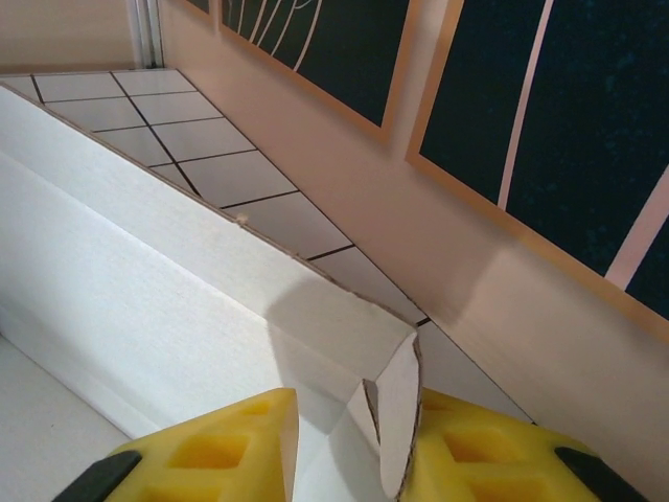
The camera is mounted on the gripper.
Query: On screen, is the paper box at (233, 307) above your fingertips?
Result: Yes.
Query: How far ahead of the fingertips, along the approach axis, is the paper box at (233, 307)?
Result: 3.0cm.
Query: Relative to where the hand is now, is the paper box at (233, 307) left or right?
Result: Going by the photo, left.
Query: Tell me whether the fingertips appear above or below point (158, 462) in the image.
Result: The fingertips appear above point (158, 462) in the image.
